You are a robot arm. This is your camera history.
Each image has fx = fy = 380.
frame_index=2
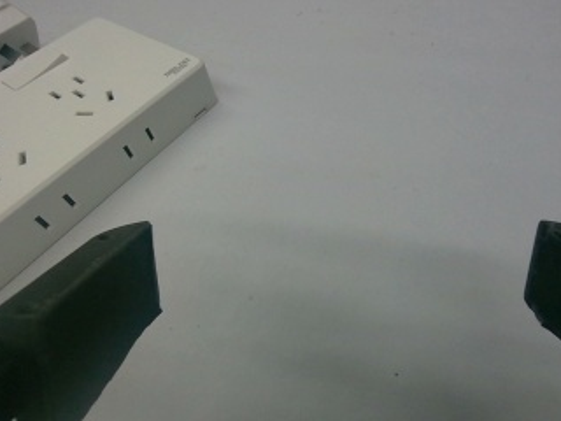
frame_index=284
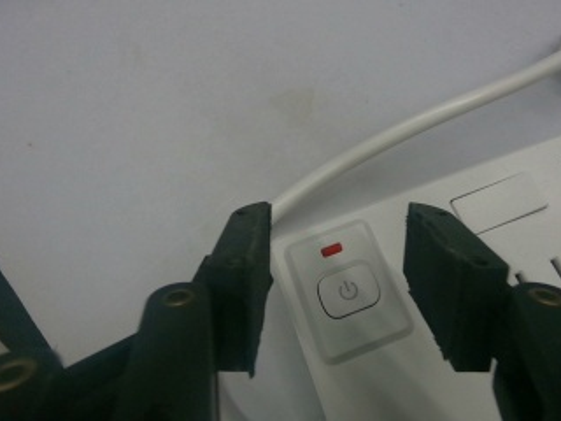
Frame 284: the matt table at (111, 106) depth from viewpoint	7.3 inches
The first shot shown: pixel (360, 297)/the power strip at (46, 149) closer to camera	pixel (360, 297)
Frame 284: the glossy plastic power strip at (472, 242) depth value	3.0 inches
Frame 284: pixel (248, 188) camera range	6.4 inches
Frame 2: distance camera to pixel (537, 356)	4.6 inches
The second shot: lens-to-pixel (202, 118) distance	7.0 inches
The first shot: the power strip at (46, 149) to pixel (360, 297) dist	5.4 inches
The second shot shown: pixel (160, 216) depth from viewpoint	6.4 inches
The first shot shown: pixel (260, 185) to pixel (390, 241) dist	2.4 inches
